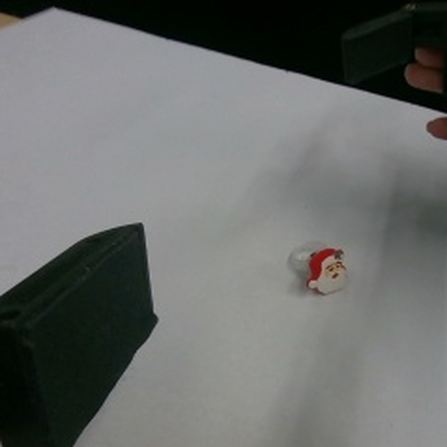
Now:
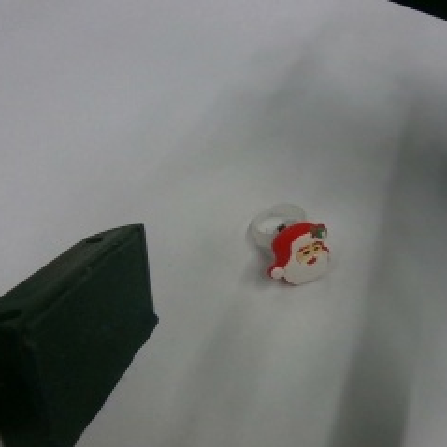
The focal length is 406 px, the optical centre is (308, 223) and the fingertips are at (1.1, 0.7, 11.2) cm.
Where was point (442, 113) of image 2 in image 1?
[419, 176]
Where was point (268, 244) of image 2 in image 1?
[305, 266]
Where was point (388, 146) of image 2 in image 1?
[381, 201]
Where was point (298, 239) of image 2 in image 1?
[325, 260]
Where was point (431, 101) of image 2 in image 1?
[410, 168]
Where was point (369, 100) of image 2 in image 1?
[364, 170]
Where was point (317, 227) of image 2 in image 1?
[337, 251]
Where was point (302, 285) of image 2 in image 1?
[329, 294]
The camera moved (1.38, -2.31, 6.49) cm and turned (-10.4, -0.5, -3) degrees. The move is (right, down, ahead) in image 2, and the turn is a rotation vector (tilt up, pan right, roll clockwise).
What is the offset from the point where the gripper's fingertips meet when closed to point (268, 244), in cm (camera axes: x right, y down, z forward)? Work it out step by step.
Same point in image 1: (305, 266)
Lens distortion: small
Without the rotation = (305, 266) rotated by (10.4, 0.5, 3) degrees = (308, 192)
Disparity in y = 192 - 244 = -52 px
Pixels from centre = 192 - 223 = -31 px
Depth = (focal length × move down - pixels from centre × move ahead) / disparity = (406 × (-2.31) - (-31) × 6.49) / (-52) = (-937.86 - (-201.19)) / (-52) = -736.67 / (-52) = 14.2 cm
Right of the camera = (x - centre x) × depth / focal length = (268 - 308) × 14.2 / 406 = -1.4 cm
Down from the camera = (y - centre y) × depth / focal length = (244 - 223) × 14.2 / 406 = 0.7 cm
From the fingertips = (right, down, depth) - fingertips = (-1.4, 0.7, 14.2) - (1.1, 0.7, 11.2) = (-2.5, 0.0, 3.0) cm
Is that point where the fingertips would close? no
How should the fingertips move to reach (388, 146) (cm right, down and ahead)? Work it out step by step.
Same point in image 1: (381, 201)
Lens distortion: small
Without the rotation = (381, 201) rotated by (10.4, 0.5, 3) degrees = (390, 130)
Disparity in y = 130 - 146 = -16 px
Pixels from centre = 130 - 223 = -93 px
Depth = (focal length × move down - pixels from centre × move ahead) / disparity = (406 × (-2.31) - (-93) × 6.49) / (-16) = (-937.86 - (-603.57)) / (-16) = -334.29 / (-16) = 20.9 cm
Right of the camera = (x - centre x) × depth / focal length = (388 - 308) × 20.9 / 406 = 4.1 cm
Down from the camera = (y - centre y) × depth / focal length = (146 - 223) × 20.9 / 406 = -4.0 cm
From the fingertips = (right, down, depth) - fingertips = (4.1, -4.0, 20.9) - (1.1, 0.7, 11.2) = (3.0, -4.7, 9.7) cm
Is that point where the fingertips would close? no
